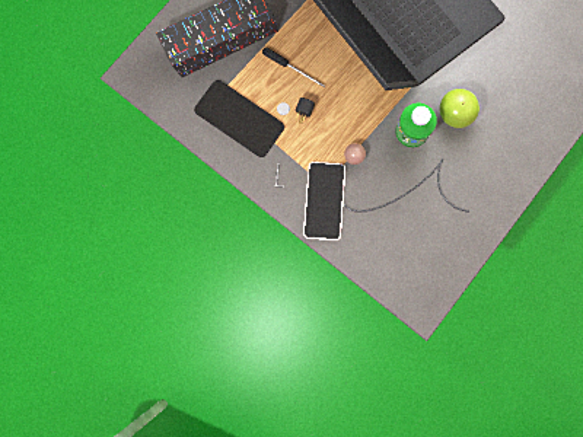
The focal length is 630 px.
Question: Tell me the distance from the viewpoint to point (x=353, y=149). Round it.
Answer: About 112 cm.

Question: Could you tell me how far apart the phone @ (x=324, y=201) and point (x=386, y=10) really are? Round it.
Answer: About 38 cm.

Question: Estimate the true distance between the bottle @ (x=416, y=124) and point (x=217, y=51). Round it.
Answer: About 39 cm.

